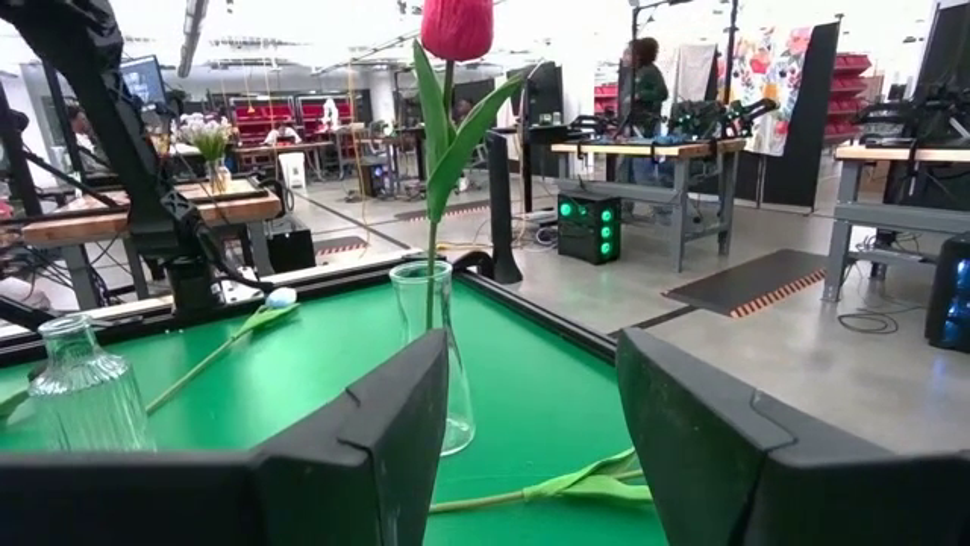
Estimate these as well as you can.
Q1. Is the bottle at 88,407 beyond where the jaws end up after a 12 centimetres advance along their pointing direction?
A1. Yes

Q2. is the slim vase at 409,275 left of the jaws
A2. Yes

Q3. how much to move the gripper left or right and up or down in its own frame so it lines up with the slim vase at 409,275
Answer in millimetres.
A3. Left by 65 millimetres; down by 75 millimetres

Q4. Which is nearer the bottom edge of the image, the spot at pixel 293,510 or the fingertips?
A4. The spot at pixel 293,510

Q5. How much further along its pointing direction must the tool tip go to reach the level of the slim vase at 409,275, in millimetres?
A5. Approx. 243 millimetres

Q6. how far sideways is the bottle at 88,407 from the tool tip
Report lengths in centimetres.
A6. Left by 28.7 centimetres

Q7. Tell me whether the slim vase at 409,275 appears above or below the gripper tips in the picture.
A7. Above

